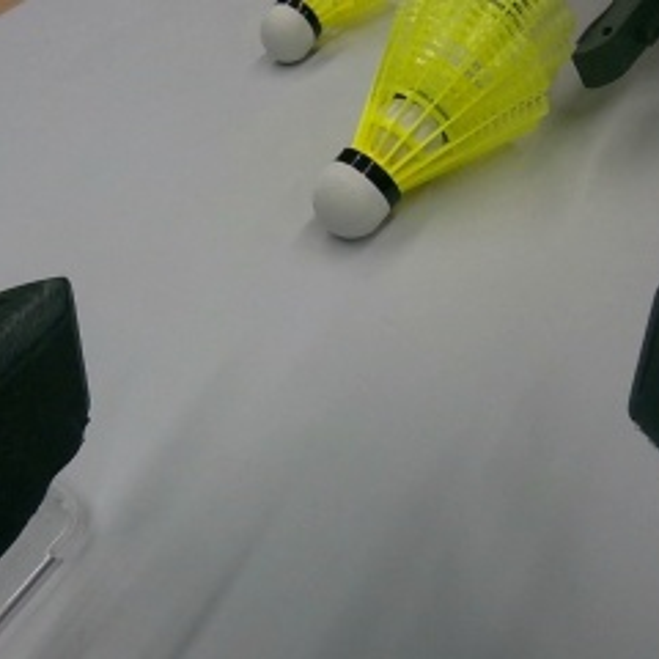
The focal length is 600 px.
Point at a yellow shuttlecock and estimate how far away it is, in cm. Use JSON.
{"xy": [476, 50], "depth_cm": 20.4}
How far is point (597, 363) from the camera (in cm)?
16.6
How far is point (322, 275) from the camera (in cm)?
20.5
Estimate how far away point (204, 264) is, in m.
0.220
